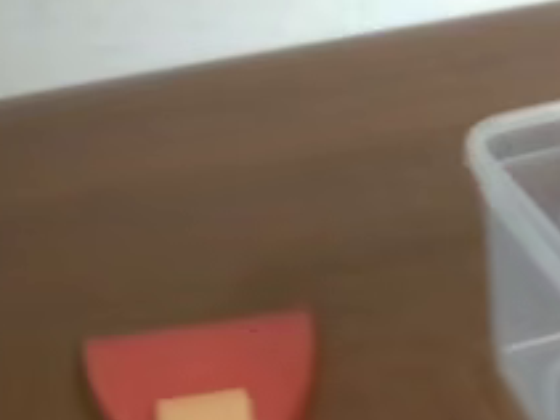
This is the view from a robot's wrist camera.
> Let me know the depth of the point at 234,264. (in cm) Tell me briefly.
The point at 234,264 sits 41.7 cm from the camera.
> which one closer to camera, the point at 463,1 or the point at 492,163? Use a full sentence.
In this photo, of the point at 463,1 and the point at 492,163, the one closer to the camera is the point at 492,163.
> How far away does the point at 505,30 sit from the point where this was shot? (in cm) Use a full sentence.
Looking through the camera, the point at 505,30 is about 61.1 cm away.
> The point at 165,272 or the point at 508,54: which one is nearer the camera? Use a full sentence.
Weighing the point at 165,272 against the point at 508,54 for camera distance, the nearer is the point at 165,272.
